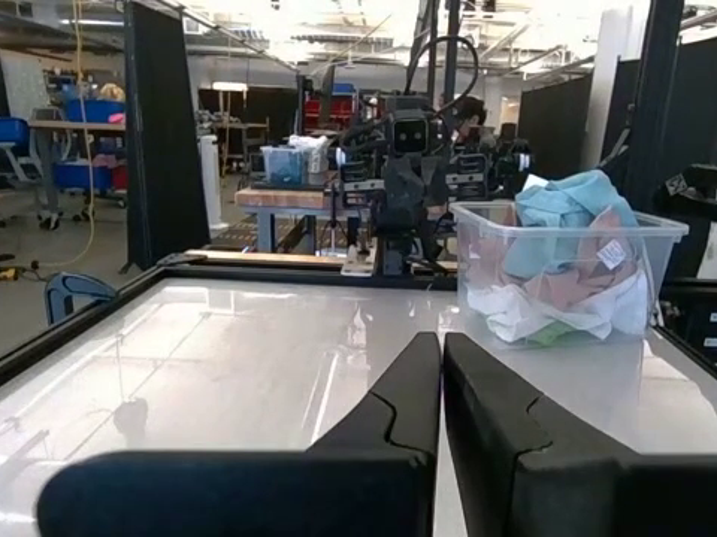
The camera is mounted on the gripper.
<question>Along the viewing direction, how far away is point (78, 476)?
A. 6cm
B. 3cm
C. 1cm
D. 2cm</question>
<answer>B.</answer>
<question>What distance separates point (510, 275) from the camera?
A. 29cm
B. 56cm
C. 15cm
D. 108cm</question>
<answer>B.</answer>
<question>Kindly provide the distance between point (510, 275) and point (78, 476).
A. 268cm
B. 56cm
C. 159cm
D. 94cm</question>
<answer>B.</answer>
<question>Does point (314, 61) fall at a range of less than 900cm from the camera?
A. No
B. Yes</question>
<answer>B.</answer>
<question>How far from point (314, 61) is point (647, 348)?
A. 233cm
B. 332cm
C. 674cm
D. 473cm</question>
<answer>D.</answer>
